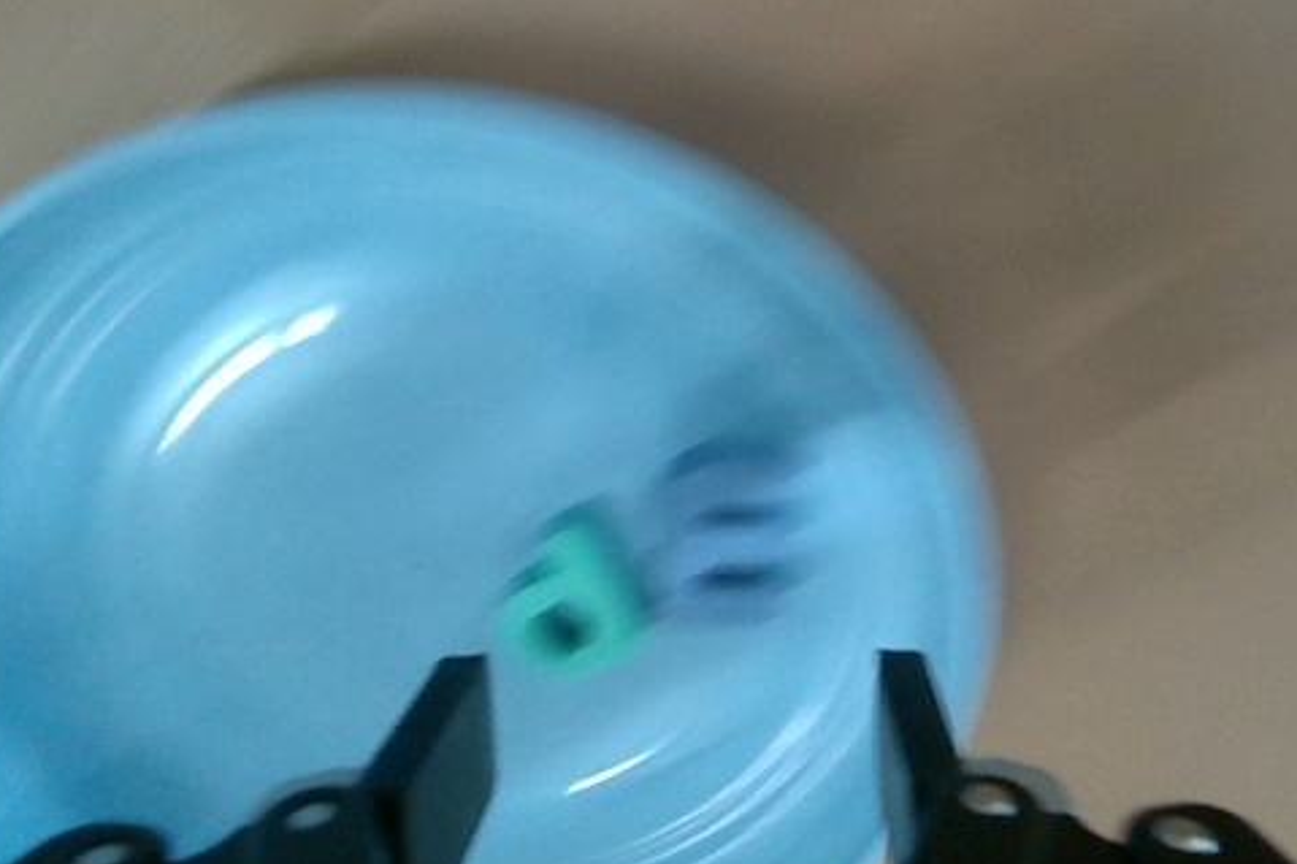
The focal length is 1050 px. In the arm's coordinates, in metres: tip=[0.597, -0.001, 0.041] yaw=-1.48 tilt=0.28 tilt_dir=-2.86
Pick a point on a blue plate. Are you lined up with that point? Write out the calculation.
Blue plate: at (201, 456)
Going straight down, the gripper lands at: (684, 566)
Offset right in the picture: about -0.087 m
Offset up in the picture: about 0.024 m
Picture right, in the arm's axes = (cos(yaw), sin(yaw)) = (cos(-1.48), sin(-1.48)) = (0.091, -0.996)
Picture up, in the arm's axes = (-sin(yaw), cos(yaw)) = (0.996, 0.091)
Move = offset right * picture right + offset up * picture up = -0.087 * (0.091, -0.996) + 0.024 * (0.996, 0.091) = (0.016, 0.089) m
Goal = tip + move = (0.597, -0.001) + (0.016, 0.089) = (0.613, 0.088) m
Length of the move = sqrt(0.016^2 + 0.089^2) = 0.090 m
Lined up (within 0.02 m)? 0.090 >= 0.02, so no
